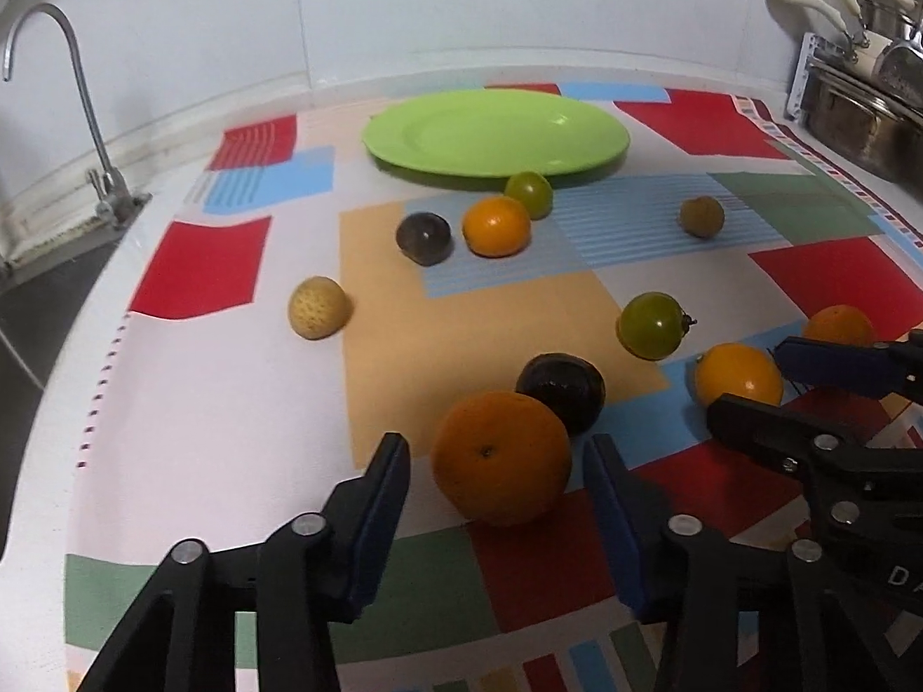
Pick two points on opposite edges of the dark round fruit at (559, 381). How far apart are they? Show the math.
Actual span ~ 2.9 cm
Edge pixels: (531, 359), (599, 414)
Span in pixels = sqrt((599 - 531)**2 + (414 - 359)**2) = 87 px
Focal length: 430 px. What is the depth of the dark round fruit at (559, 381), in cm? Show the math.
Depth = focal length * actual span / span in pixels = 430 * 2.9 / 87 = 14.3 cm
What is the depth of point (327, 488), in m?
0.133
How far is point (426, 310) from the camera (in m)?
0.194
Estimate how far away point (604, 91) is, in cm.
44.3
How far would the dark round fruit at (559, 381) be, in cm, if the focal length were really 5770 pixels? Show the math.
Depth = focal length * actual span / span in pixels = 5770 * 2.9 / 87 = 192.3 cm
